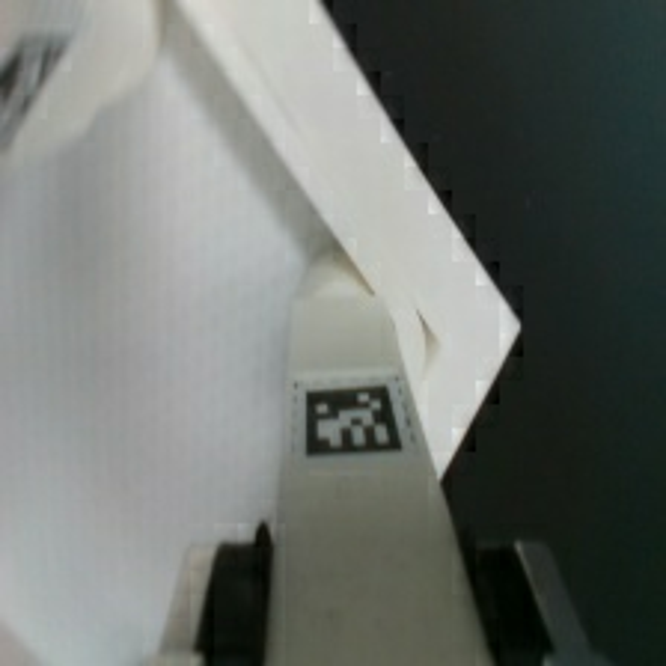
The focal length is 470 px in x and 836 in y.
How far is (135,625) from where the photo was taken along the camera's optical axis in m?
0.21

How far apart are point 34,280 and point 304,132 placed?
116mm

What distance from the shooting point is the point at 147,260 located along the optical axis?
0.18 m

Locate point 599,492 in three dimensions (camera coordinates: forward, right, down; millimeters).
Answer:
(211, 117, 41)

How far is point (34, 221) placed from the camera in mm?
180

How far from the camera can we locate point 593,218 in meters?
0.19

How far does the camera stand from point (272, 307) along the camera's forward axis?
188 millimetres

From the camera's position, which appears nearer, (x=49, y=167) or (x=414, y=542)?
(x=414, y=542)

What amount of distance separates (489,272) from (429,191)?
0.162ft

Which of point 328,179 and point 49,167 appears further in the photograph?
point 49,167

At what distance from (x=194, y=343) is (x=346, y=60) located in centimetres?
9.0

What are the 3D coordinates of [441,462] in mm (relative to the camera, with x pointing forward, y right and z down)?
(172, 38, 28)

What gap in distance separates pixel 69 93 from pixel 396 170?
9.4cm

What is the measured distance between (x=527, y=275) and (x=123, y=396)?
167mm

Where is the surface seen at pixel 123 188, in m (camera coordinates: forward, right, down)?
(0.179, -0.081, -0.030)

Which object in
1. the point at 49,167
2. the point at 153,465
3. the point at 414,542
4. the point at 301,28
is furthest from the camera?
the point at 153,465

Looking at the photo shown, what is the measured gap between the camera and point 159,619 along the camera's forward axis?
21.2cm

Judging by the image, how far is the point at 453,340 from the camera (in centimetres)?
16.4

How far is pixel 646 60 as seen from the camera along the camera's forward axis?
178 mm

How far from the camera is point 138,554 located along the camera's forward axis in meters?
0.21

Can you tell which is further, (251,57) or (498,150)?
(498,150)

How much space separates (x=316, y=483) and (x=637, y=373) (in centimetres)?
17.7

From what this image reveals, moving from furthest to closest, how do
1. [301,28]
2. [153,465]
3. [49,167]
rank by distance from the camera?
[153,465] > [49,167] > [301,28]
